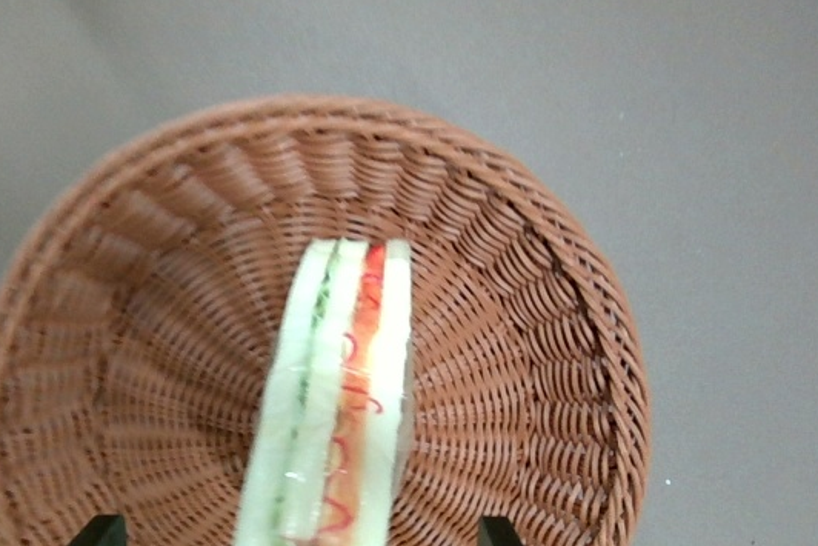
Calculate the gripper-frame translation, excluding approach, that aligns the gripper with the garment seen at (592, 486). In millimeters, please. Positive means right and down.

Not in frame

